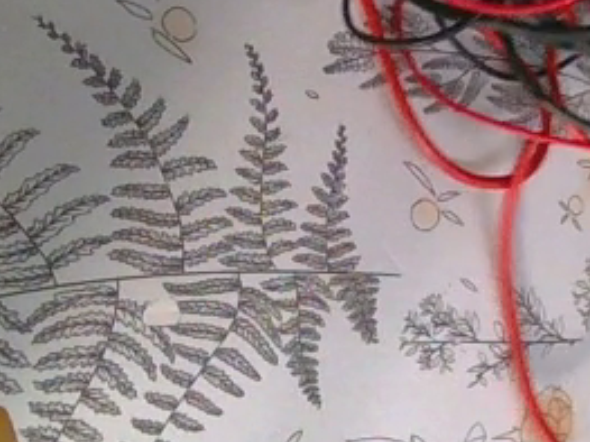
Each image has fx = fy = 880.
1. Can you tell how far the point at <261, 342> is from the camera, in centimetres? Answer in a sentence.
It's about 18.7 centimeters away.
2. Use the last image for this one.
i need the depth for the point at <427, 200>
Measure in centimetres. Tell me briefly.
Depth: 20.9 centimeters.
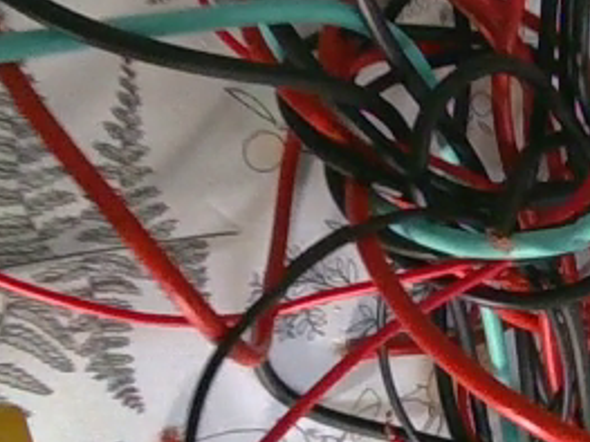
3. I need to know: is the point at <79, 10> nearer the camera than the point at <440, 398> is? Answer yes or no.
Yes
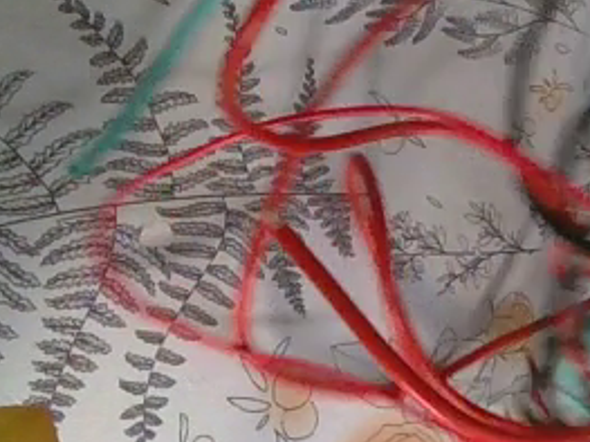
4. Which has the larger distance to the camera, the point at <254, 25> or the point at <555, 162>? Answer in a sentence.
The point at <555, 162> is further away.
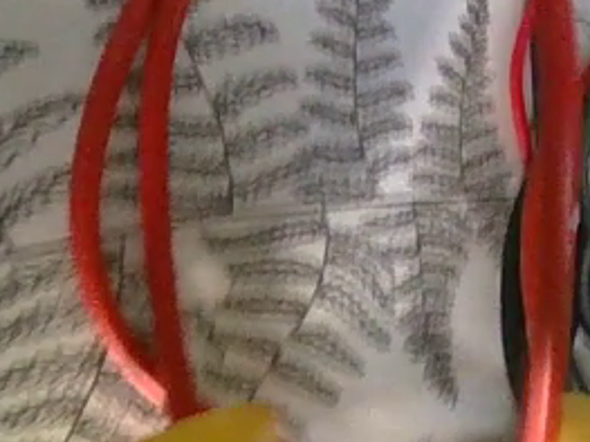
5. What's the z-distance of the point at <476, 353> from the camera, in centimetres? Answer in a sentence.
It's 12.4 centimeters away.
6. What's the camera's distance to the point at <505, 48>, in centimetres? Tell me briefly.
Depth: 12.0 centimeters.
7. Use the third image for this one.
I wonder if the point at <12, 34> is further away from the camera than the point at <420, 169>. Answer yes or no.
No
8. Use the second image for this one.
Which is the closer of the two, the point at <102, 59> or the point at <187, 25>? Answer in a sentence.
That's the point at <187, 25>.
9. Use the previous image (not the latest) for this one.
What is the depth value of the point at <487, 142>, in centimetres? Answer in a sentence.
The point at <487, 142> sits about 24.3 centimeters away.
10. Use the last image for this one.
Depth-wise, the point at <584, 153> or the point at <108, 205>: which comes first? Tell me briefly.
Going with the point at <108, 205>.
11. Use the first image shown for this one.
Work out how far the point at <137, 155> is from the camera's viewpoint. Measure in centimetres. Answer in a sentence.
I'd estimate 17.6 centimeters.
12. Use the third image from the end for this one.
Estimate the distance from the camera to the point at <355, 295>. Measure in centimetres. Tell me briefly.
17.4 centimeters, roughly.
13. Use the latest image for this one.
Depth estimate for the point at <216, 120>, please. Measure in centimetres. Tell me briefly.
Estimated at 10.4 centimeters.
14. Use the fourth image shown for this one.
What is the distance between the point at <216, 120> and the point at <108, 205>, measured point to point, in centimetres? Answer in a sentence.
It comes to 1.6 centimeters.
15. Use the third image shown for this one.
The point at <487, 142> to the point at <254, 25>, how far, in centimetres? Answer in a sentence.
I get 7.8 centimeters.
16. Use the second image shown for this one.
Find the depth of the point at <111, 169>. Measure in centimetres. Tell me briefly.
Approximately 15.6 centimeters.
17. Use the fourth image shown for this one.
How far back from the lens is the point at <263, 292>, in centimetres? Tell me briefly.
10.9 centimeters, roughly.
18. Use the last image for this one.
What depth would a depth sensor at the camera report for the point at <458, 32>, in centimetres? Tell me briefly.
Depth: 11.6 centimeters.
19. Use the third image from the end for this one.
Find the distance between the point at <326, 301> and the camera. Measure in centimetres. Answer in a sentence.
It's about 17.3 centimeters away.
